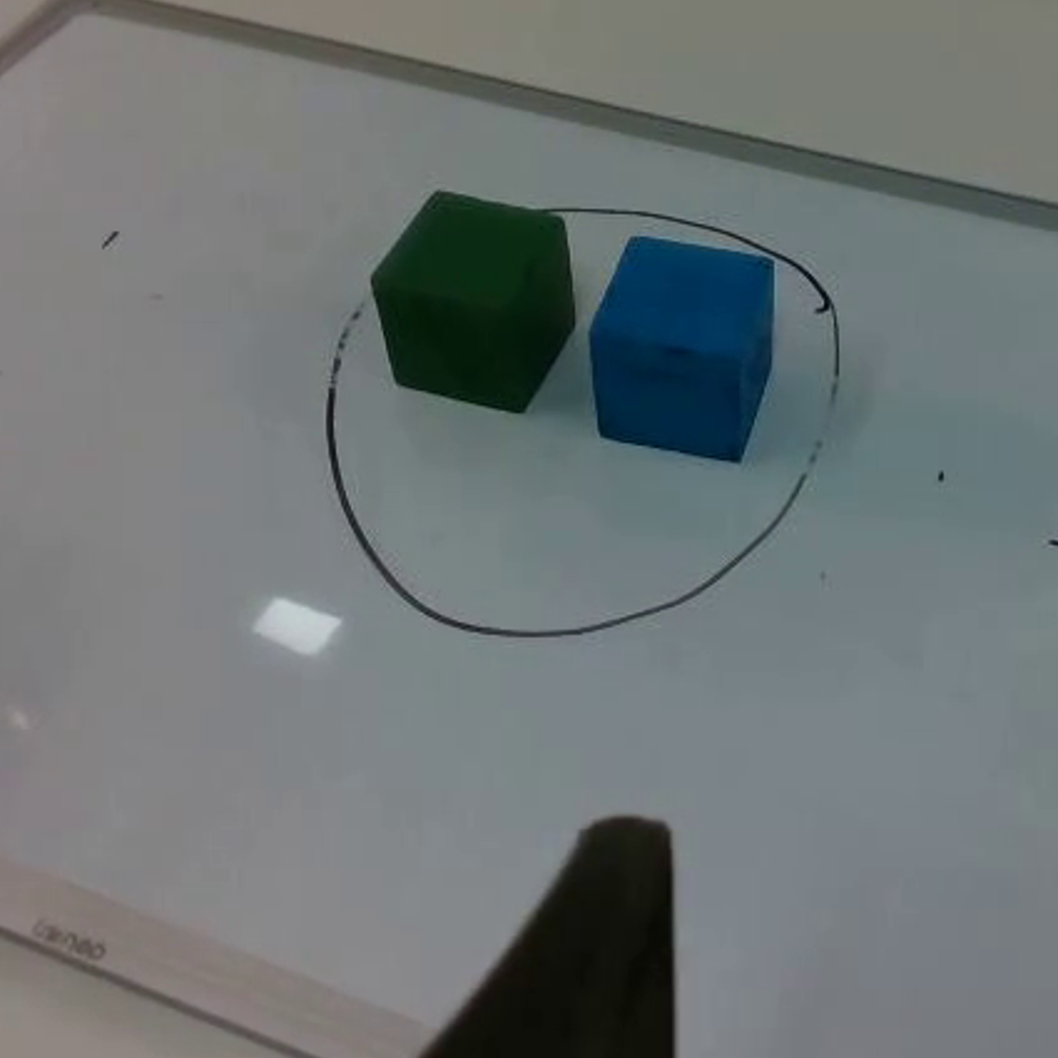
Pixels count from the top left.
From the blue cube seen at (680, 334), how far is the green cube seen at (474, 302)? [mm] 68 millimetres.
